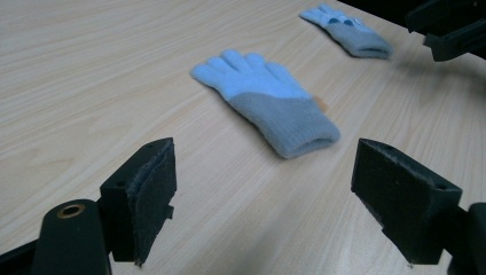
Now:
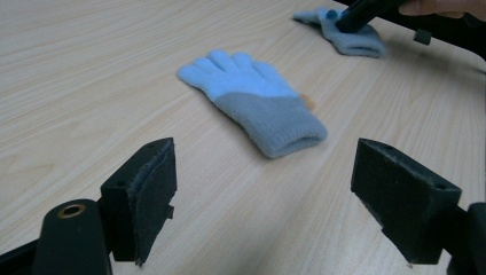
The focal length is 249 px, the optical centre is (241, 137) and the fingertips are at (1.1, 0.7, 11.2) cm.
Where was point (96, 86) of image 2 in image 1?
[113, 83]
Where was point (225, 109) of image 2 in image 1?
[240, 109]
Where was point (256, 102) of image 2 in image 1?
[270, 103]
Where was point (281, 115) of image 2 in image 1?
[295, 116]
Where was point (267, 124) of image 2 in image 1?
[282, 125]
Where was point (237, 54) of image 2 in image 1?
[250, 54]
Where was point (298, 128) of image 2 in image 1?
[313, 130]
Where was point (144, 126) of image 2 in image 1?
[161, 124]
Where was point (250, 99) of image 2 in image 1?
[264, 99]
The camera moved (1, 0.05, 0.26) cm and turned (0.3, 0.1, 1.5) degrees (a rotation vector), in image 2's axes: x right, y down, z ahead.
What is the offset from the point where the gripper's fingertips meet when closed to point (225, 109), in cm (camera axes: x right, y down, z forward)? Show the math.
Match in image 1: (240, 109)
Lens distortion: small
Without the rotation = (240, 109) rotated by (-0.3, -0.1, -1.5) degrees = (239, 110)
Parallax in x = 239 − 225 = 14 px
Pixels from centre = 239 − 241 = -2 px
Depth = (focal length × move right − pixels from centre × move ahead) / parallax = (249 × 1 − (-2) × 0.26) / 14 = (249 − (-0.52)) / 14 = 249.52 / 14 = 17.8 cm
Right of the camera = (x − centre x) × depth / focal length = (225 − 241) × 17.8 / 249 = -1.1 cm
Down from the camera = (y − centre y) × depth / focal length = (109 − 137) × 17.8 / 249 = -2.0 cm
Offset = (right, down, depth) − fingertips = (-1.1, -2.0, 17.8) − (1.1, 0.7, 11.2) = (-2.2, -2.7, 6.6) cm
Is that point where the fingertips would close? no
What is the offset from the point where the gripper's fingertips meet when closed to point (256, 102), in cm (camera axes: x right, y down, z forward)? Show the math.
Match in image 1: (270, 103)
Lens distortion: small
Without the rotation = (270, 103) rotated by (-0.3, -0.1, -1.5) degrees = (269, 104)
Parallax in x = 269 − 256 = 13 px
Pixels from centre = 269 − 241 = 28 px
Depth = (focal length × move right − pixels from centre × move ahead) / parallax = (249 × 1 − 28 × 0.26) / 13 = (249 − 7.28) / 13 = 241.72 / 13 = 18.6 cm
Right of the camera = (x − centre x) × depth / focal length = (256 − 241) × 18.6 / 249 = 1.1 cm
Down from the camera = (y − centre y) × depth / focal length = (102 − 137) × 18.6 / 249 = -2.6 cm
Offset = (right, down, depth) − fingertips = (1.1, -2.6, 18.6) − (1.1, 0.7, 11.2) = (0.0, -3.3, 7.4) cm
Is that point where the fingertips would close? no
